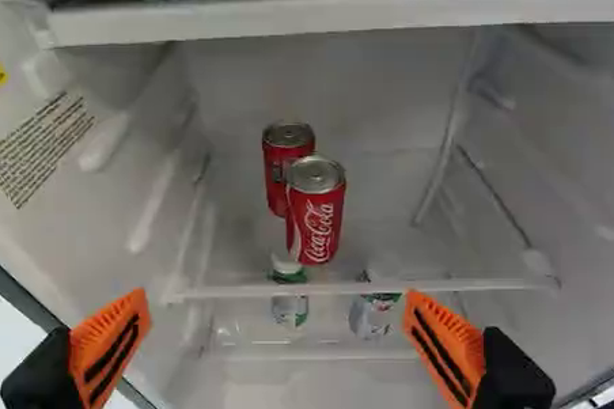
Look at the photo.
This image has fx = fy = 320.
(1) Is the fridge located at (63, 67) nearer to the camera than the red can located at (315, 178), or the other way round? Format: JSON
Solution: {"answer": "fridge"}
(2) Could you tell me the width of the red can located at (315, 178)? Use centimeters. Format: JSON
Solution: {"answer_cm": 5.0}
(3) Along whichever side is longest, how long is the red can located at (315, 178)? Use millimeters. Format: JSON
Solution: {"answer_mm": 111}
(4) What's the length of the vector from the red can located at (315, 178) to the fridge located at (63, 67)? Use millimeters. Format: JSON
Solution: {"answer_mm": 198}
